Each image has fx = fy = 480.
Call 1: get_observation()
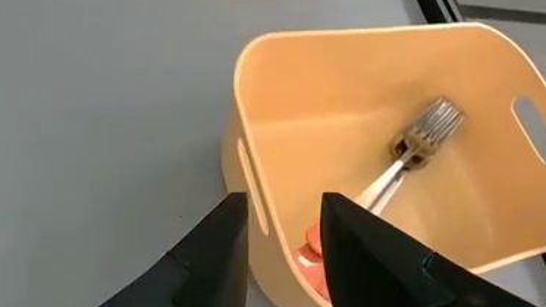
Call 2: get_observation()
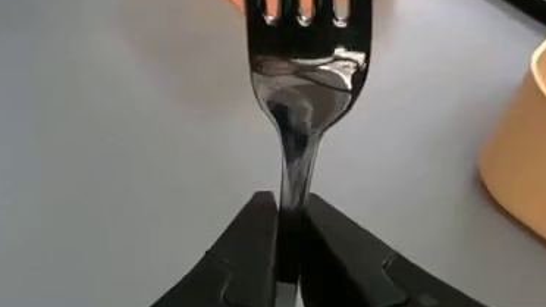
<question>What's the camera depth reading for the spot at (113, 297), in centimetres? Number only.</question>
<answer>20.8</answer>
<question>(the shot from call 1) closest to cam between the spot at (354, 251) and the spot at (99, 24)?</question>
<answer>spot at (354, 251)</answer>
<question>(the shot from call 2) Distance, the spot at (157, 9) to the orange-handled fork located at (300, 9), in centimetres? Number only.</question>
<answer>27.3</answer>
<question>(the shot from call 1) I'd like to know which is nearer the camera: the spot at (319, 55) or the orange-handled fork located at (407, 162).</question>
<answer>spot at (319, 55)</answer>
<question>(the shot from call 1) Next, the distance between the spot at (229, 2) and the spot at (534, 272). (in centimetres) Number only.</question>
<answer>28.6</answer>
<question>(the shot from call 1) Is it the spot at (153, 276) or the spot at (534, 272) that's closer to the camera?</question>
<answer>spot at (153, 276)</answer>
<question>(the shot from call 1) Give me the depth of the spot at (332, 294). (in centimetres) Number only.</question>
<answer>10.5</answer>
